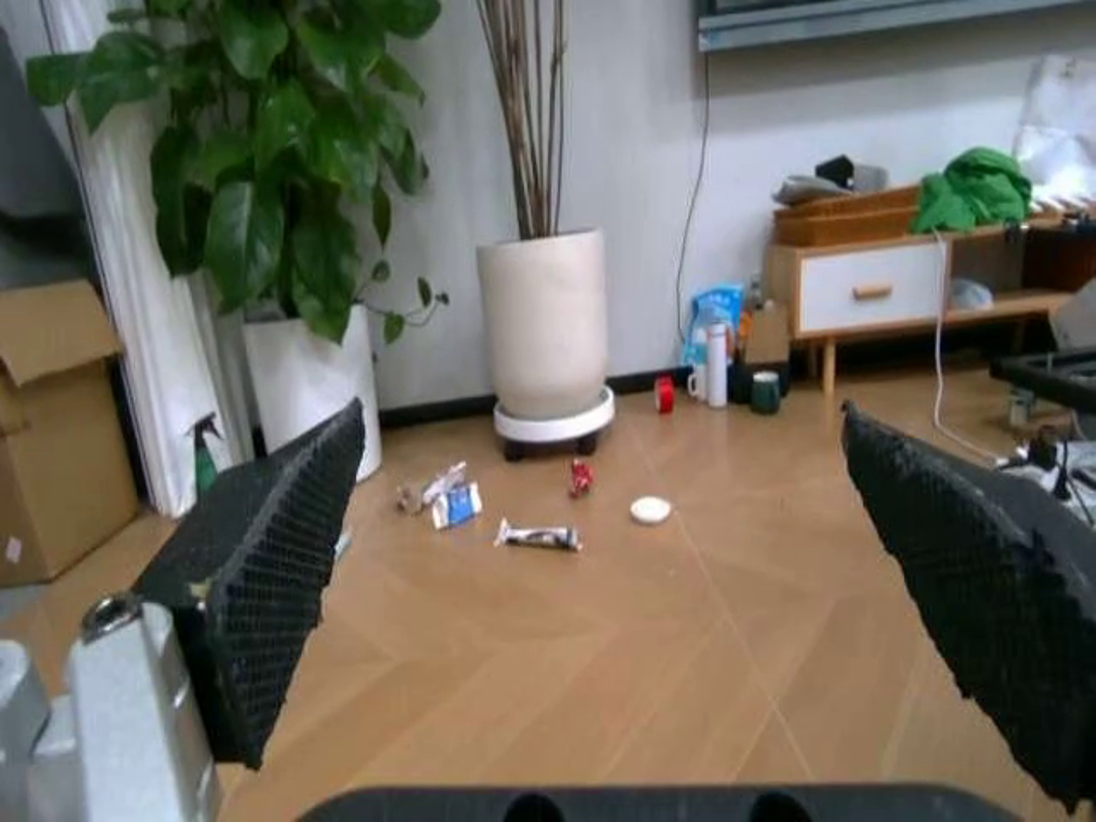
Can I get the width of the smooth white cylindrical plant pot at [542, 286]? around 35.1 centimetres
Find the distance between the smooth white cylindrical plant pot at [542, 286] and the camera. around 155.9 centimetres
